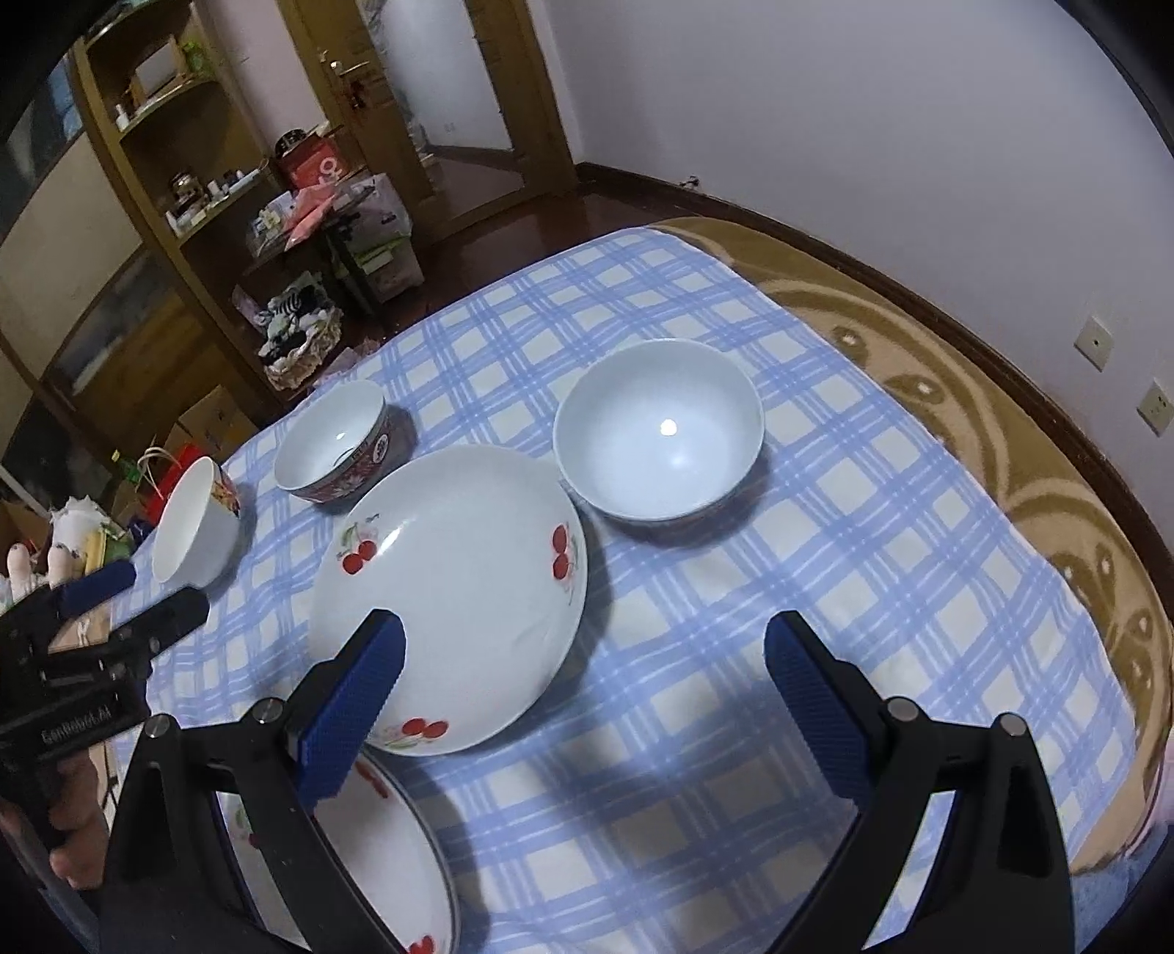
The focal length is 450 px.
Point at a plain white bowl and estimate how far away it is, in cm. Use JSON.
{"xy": [658, 432], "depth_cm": 26.6}
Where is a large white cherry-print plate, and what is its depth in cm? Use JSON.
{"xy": [467, 541], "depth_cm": 27.1}
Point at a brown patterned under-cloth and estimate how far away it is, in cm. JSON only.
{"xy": [960, 405], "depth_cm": 25.5}
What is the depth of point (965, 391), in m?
0.260
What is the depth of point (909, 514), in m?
0.214
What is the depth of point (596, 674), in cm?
20.9
